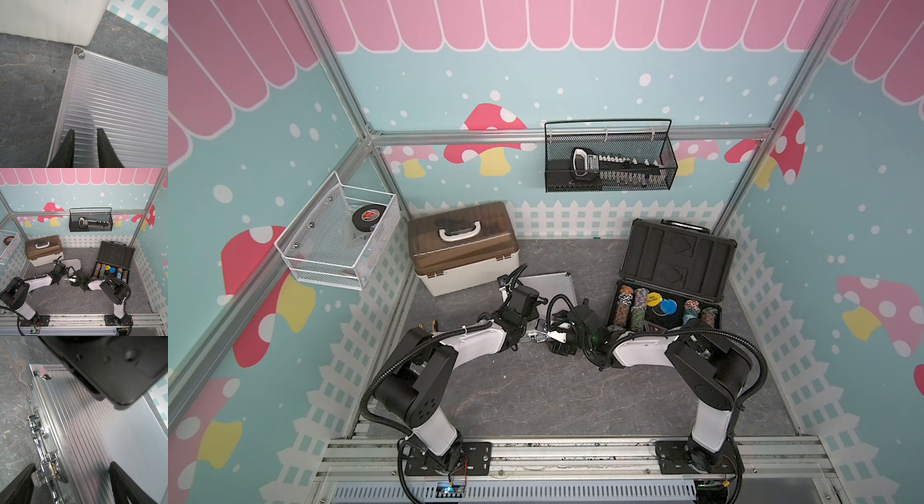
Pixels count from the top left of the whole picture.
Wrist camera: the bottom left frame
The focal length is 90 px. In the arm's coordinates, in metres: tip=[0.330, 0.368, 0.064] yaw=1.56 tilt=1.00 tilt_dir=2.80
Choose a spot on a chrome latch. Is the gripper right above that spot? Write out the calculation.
Chrome latch: pixel (49, 470)
Going straight down, the gripper lands at: (71, 470)
Gap right in the picture ≈ -0.022 m
Gap up in the picture ≈ 0.001 m
Picture right, in the arm's axes = (cos(yaw), sin(yaw)) = (cos(1.56), sin(1.56)) = (0.011, 1.000)
Picture up, in the arm's axes = (-sin(yaw), cos(yaw)) = (-1.000, 0.011)
Move = gap right · picture right + gap up · picture up = -0.022 · (0.011, 1.000) + 0.001 · (-1.000, 0.011) = (-0.001, -0.022) m
New position = tip + move = (0.330, 0.368) + (-0.001, -0.022) = (0.329, 0.346) m
Distance to move = √((-0.001)² + (-0.022)²) = 0.022 m
Lined up (within 0.02 m)? 0.022 ≥ 0.02, so no
